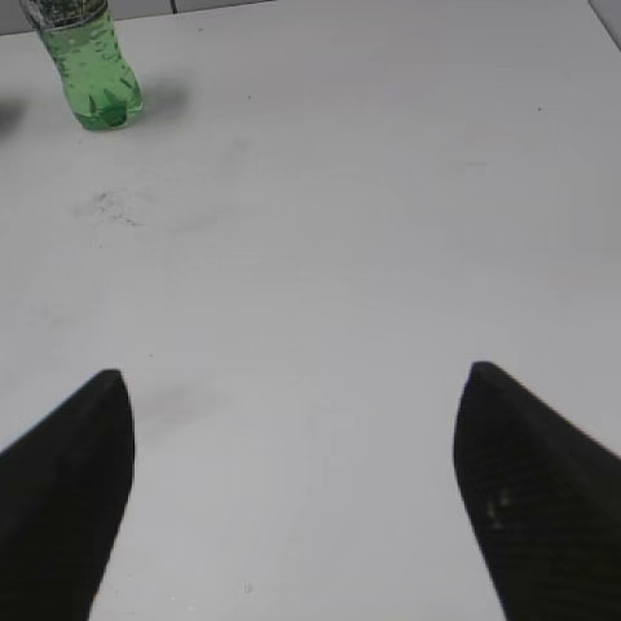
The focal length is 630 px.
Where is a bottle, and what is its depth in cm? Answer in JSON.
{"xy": [76, 31], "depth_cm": 47.2}
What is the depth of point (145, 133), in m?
0.536
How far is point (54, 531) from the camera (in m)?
0.084
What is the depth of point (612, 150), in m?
0.469
